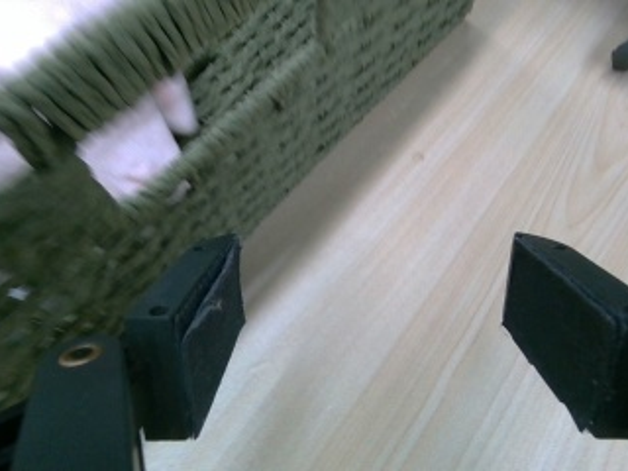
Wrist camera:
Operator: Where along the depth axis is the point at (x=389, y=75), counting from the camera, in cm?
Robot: 20.9
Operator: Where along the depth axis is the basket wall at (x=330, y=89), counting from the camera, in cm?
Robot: 16.4
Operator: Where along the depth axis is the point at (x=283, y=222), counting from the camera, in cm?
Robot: 19.3
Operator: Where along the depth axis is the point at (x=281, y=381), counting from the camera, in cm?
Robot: 16.7
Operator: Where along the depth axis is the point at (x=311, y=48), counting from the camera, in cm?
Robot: 13.6
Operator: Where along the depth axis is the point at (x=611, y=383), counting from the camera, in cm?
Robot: 6.7
